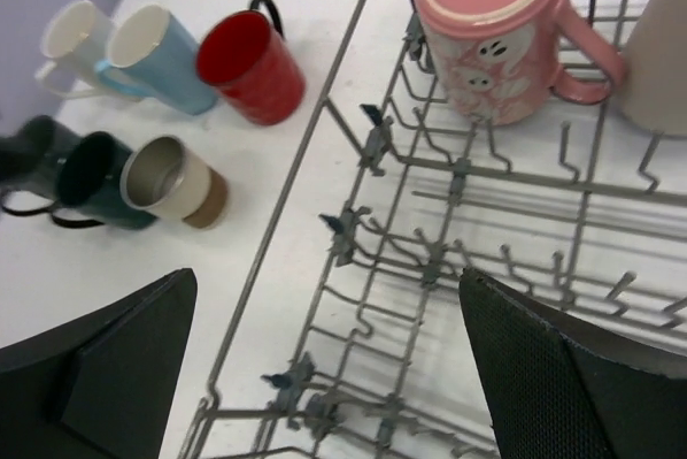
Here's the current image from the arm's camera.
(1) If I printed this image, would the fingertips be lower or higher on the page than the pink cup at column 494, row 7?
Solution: lower
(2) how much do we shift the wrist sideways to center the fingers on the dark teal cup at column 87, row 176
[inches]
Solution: 10.5 in left
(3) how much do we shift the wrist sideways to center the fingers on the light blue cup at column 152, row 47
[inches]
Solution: 6.9 in left
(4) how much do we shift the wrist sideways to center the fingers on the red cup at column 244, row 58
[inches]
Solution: 3.6 in left
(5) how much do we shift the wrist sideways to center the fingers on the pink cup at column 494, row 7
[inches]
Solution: 3.7 in right
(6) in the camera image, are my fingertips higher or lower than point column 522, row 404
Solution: higher
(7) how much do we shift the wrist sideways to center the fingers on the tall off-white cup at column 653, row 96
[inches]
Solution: 8.0 in right
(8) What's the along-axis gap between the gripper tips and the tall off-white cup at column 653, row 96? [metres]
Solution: 0.152 m
